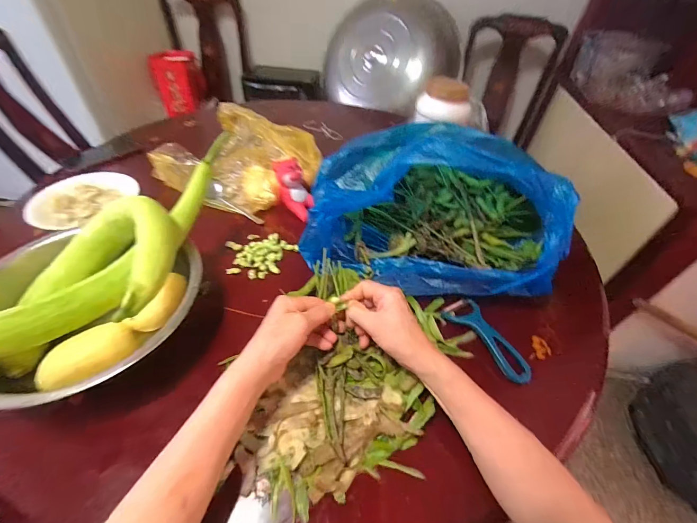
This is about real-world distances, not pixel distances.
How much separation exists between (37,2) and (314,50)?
1.086 m

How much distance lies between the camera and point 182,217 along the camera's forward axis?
1.501ft

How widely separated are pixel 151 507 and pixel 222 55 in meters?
1.992

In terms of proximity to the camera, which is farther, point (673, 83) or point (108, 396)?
point (673, 83)

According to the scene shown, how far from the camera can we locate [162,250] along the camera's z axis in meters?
0.388

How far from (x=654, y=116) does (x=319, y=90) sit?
1471 mm

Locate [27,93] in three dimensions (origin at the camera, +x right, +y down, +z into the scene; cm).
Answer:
(-90.0, -47.1, 88.3)

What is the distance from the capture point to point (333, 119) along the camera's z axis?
1.070 m

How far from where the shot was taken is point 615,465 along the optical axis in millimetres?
1016

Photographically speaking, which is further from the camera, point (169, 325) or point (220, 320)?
point (220, 320)

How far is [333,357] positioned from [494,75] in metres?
1.727

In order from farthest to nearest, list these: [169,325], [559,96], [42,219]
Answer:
[559,96] → [42,219] → [169,325]

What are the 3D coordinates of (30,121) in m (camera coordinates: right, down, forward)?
(-0.871, -0.384, 0.865)

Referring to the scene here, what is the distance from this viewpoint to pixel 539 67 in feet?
4.547

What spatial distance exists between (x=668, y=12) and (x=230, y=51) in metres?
1.803

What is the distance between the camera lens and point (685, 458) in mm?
935

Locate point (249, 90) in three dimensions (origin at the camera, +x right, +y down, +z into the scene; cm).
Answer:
(-49.4, -84.9, 156.7)

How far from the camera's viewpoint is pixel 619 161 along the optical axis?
1075 millimetres

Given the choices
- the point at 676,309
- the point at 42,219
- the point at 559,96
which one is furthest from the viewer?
the point at 559,96

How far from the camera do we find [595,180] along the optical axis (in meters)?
1.246

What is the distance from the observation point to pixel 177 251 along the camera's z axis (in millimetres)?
457

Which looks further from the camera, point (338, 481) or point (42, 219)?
point (42, 219)

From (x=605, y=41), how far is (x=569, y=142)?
1.194ft
